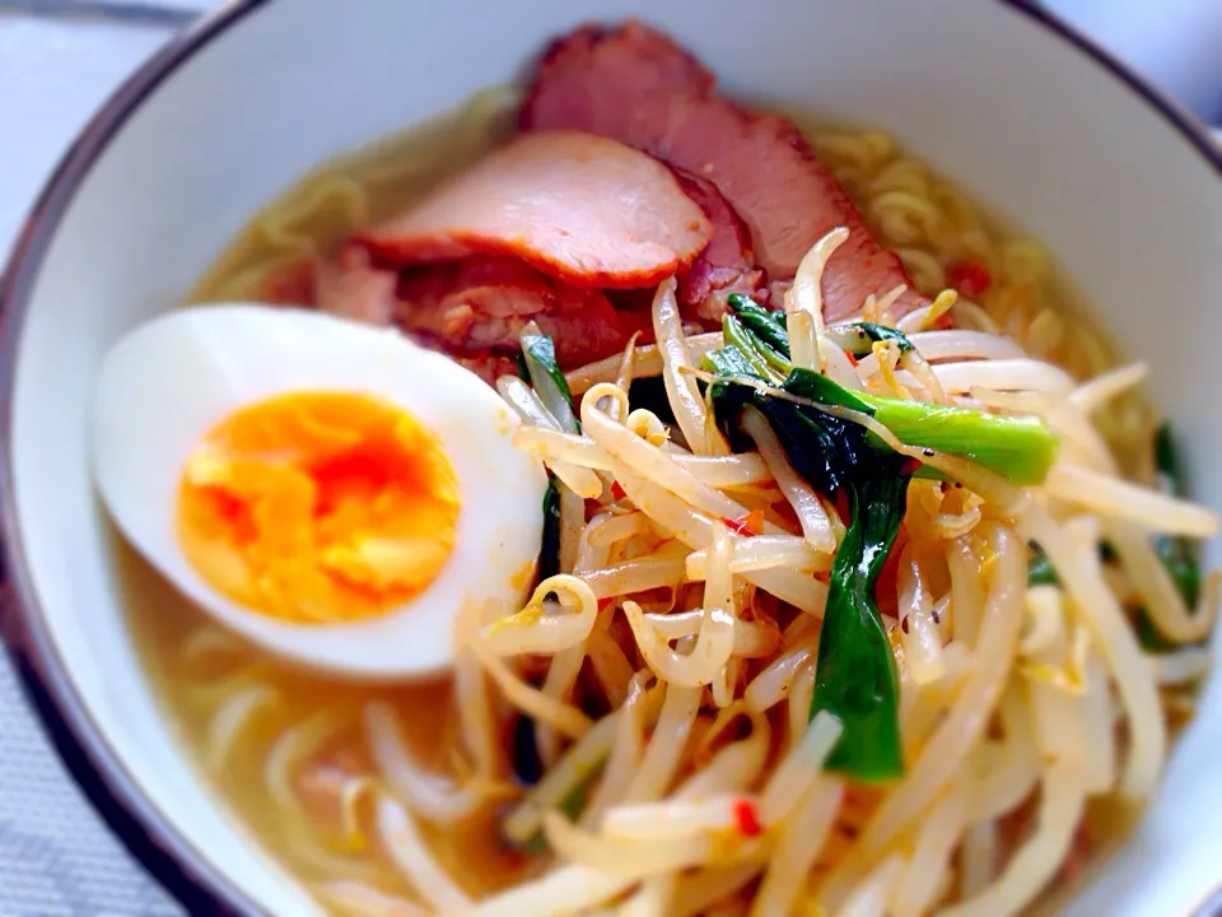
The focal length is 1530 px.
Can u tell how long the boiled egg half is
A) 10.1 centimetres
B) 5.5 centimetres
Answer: B
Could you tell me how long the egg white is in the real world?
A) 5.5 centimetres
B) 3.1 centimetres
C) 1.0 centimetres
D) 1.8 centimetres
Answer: A
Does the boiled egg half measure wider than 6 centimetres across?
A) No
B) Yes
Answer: A
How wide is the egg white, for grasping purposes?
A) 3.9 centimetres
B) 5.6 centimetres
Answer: A
